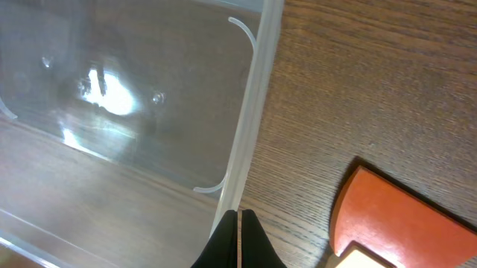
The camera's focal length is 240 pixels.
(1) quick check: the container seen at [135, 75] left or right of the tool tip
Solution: Left for the container seen at [135, 75].
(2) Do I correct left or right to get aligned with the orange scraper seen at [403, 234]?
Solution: Confirmed: right.
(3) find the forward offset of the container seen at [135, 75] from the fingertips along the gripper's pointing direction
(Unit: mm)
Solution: Close to 137 mm.
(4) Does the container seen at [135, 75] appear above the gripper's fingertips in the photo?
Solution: Yes.
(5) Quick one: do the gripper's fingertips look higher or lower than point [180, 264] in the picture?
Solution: In the picture, the gripper's fingertips appear higher than point [180, 264].
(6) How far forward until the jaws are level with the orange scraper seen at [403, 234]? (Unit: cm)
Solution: Estimated 5.6 cm.
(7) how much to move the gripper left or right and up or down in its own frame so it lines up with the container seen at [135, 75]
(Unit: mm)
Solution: The gripper should go 88 mm left and 30 mm up.
